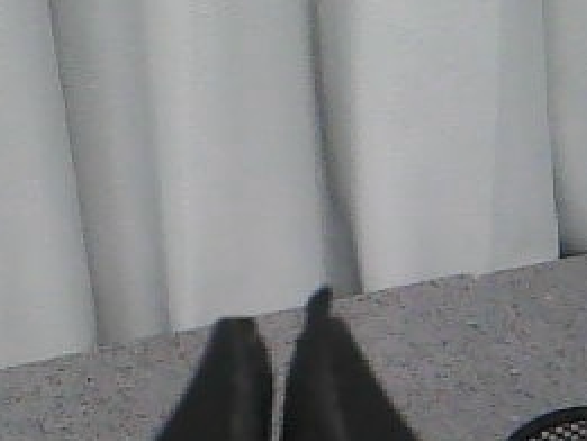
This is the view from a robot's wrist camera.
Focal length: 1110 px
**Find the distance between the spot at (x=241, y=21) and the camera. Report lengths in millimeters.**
555 mm

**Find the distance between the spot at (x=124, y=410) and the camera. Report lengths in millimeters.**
563 mm

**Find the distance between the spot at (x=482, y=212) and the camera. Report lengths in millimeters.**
651 mm

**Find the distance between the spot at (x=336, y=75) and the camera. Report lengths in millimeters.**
605 mm

